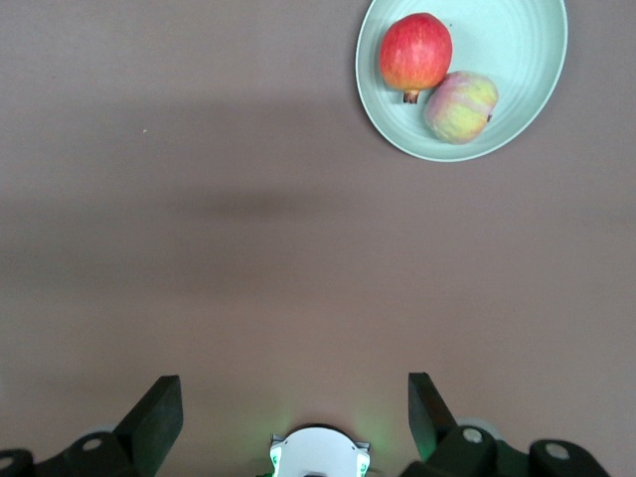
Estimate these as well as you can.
<question>what depth is the yellow-green fruit at (458, 111) at
Roughly is fine.</question>
<answer>About 40 cm.</answer>
<question>Please check if the yellow-green fruit at (458, 111)'s width goes beyond 13 cm.</question>
<answer>No.</answer>
<question>what is distance of the red fruit at (415, 49) to the camera
Roughly is fine.</question>
<answer>About 38 cm.</answer>
